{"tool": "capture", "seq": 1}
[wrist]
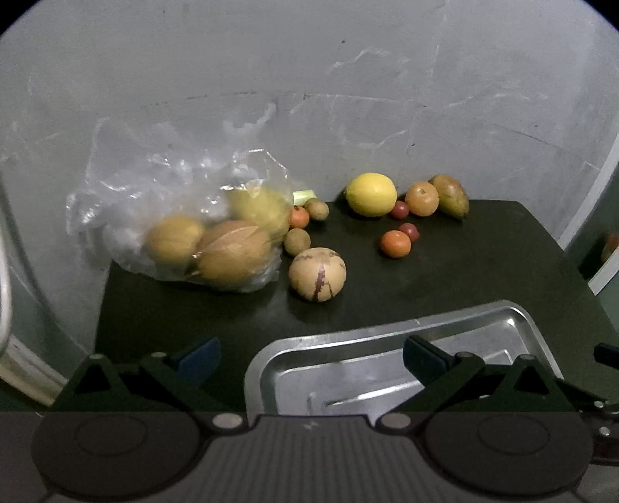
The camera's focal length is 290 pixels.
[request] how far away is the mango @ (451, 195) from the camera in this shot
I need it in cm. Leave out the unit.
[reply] 33.9
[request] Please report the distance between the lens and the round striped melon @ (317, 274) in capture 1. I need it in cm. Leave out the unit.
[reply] 22.1
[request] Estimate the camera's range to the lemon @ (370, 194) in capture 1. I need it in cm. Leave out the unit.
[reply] 30.1
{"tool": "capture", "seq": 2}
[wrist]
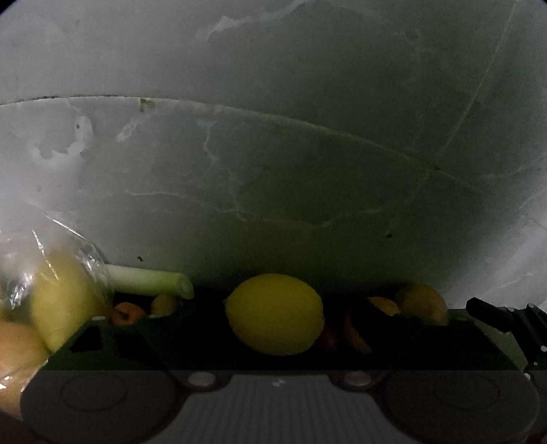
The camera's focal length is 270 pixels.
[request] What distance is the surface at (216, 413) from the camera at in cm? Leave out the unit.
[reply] 4.4
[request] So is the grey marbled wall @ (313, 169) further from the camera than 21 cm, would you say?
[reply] No.
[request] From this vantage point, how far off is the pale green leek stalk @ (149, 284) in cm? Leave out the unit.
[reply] 13.8
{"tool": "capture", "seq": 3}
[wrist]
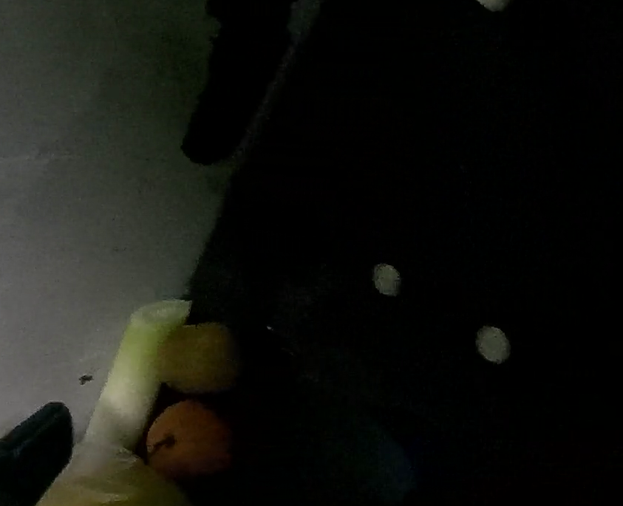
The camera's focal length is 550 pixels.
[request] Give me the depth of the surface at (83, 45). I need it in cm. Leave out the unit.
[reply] 17.9
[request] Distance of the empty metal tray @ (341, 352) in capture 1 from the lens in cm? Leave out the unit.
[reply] 19.7
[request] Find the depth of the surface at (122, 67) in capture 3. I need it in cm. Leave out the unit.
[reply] 18.9
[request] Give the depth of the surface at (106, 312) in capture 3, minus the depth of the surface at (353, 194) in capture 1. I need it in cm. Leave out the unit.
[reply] -11.6
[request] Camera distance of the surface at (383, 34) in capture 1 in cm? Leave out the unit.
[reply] 21.1
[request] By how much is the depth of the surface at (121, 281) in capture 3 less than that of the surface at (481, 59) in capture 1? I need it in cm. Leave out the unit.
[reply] 5.1
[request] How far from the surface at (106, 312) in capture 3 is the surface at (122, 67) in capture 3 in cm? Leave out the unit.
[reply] 9.5
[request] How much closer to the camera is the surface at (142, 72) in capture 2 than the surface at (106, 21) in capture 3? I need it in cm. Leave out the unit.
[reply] 10.3
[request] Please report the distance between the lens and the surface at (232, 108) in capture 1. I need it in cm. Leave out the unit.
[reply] 23.2
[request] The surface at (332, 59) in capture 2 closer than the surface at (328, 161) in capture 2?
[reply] Yes.
